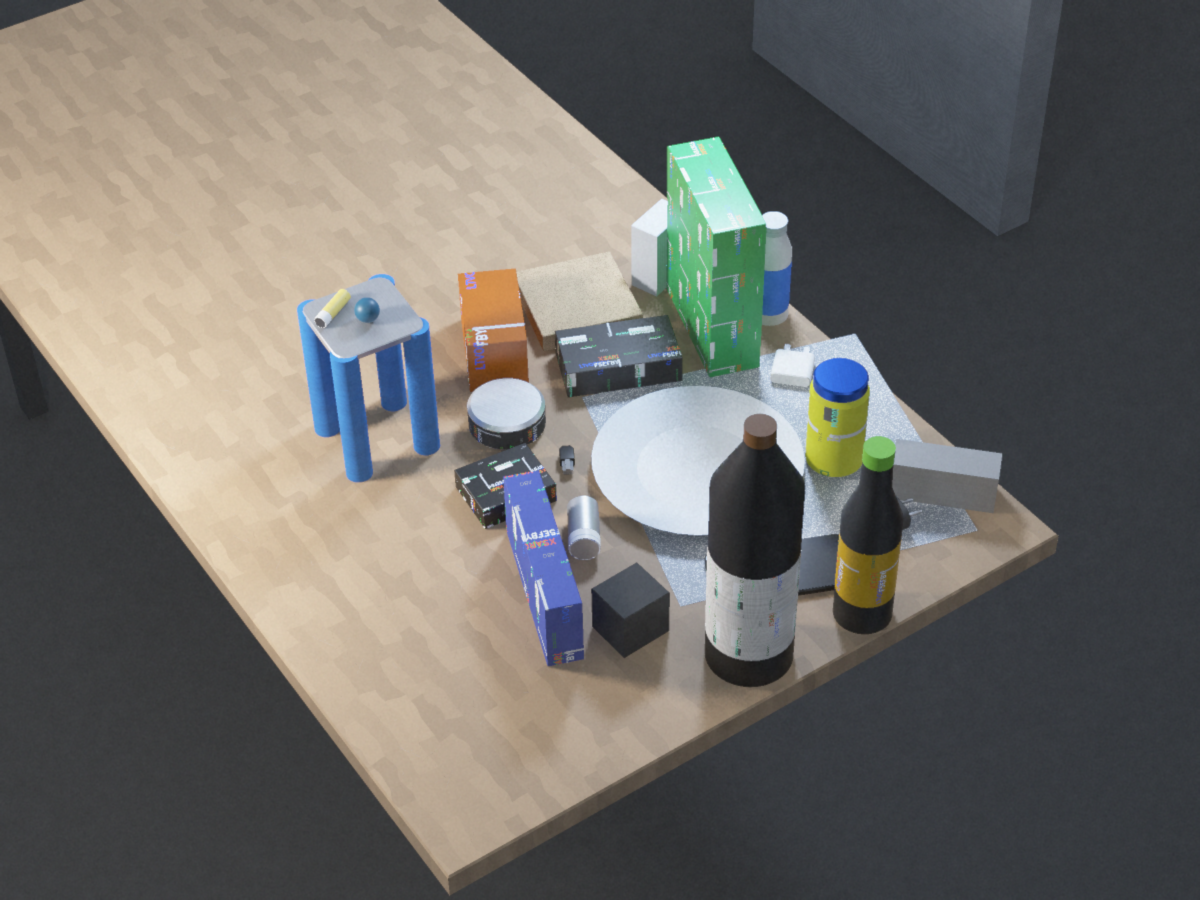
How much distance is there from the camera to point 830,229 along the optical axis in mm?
4025

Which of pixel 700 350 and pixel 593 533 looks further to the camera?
pixel 700 350

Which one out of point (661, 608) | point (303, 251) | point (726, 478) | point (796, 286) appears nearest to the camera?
point (726, 478)

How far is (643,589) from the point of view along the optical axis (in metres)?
2.13

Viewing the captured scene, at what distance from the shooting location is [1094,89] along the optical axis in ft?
14.21

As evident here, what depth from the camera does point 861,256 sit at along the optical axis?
3.97 meters

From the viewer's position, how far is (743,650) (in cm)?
208.0

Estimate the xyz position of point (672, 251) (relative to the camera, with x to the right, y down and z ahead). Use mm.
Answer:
(83, -227, 2484)

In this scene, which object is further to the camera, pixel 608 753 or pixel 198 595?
pixel 198 595

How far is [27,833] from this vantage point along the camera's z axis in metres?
3.08

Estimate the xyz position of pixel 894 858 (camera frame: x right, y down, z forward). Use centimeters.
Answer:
(41.0, 56.8, 302.3)

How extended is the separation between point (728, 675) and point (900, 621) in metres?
0.19

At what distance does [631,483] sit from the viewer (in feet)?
7.57

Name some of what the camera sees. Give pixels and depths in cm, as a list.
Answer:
- block [946, 475]: 225.7 cm
- jar [837, 417]: 225.3 cm

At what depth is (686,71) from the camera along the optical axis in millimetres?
4398

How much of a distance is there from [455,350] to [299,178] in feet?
1.27

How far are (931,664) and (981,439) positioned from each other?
0.51 meters

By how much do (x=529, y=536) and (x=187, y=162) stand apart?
867 mm
